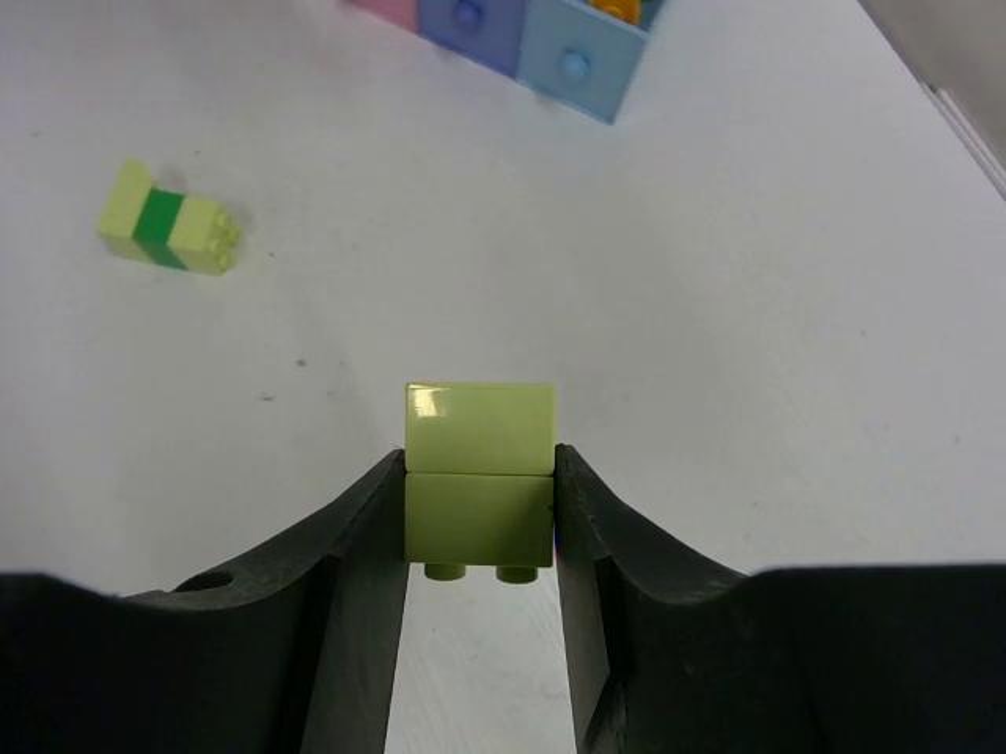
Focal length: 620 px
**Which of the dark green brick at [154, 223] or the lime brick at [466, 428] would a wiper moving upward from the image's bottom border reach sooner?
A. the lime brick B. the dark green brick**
A. the lime brick

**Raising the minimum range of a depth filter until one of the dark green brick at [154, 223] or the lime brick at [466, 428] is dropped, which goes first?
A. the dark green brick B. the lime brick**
B. the lime brick

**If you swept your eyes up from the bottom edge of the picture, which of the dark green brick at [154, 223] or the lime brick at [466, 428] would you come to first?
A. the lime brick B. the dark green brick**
A. the lime brick

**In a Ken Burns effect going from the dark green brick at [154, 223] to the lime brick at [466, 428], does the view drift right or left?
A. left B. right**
B. right

